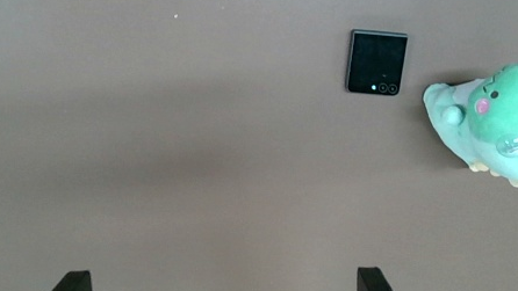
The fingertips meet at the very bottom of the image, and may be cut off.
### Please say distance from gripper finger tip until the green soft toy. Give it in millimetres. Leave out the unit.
394

